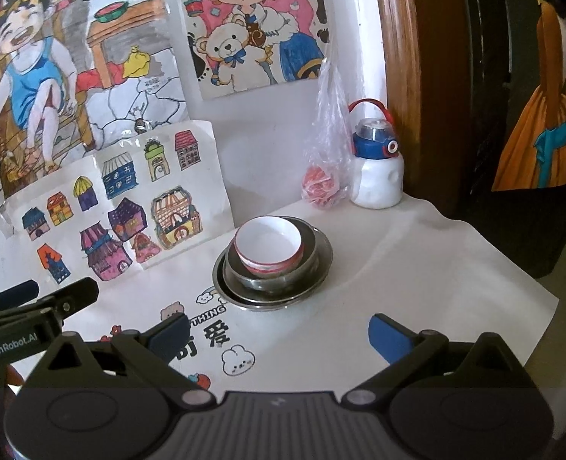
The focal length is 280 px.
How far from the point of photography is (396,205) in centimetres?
50.7

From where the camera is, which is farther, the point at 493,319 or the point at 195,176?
the point at 195,176

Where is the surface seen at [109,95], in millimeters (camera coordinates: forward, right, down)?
(315, -249, -200)

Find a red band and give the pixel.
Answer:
(383, 103)

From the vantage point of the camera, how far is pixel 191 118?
401 millimetres

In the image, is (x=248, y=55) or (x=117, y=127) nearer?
(x=117, y=127)

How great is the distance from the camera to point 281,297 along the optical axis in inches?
13.24

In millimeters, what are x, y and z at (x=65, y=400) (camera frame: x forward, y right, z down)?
(39, -49, 37)

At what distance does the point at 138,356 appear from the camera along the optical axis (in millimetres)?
67

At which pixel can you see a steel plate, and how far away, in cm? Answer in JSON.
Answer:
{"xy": [323, 276], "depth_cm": 35.0}

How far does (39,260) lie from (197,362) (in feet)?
1.104

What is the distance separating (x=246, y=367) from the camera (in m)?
0.296

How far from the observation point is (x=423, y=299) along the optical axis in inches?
13.06

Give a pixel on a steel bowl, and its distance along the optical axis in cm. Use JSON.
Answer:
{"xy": [306, 259], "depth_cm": 34.7}

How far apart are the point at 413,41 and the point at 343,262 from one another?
0.412 metres

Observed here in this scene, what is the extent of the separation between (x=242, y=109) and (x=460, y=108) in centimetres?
48.4

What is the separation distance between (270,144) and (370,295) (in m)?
0.313

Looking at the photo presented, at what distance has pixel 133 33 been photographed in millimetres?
286

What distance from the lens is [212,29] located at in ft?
1.127
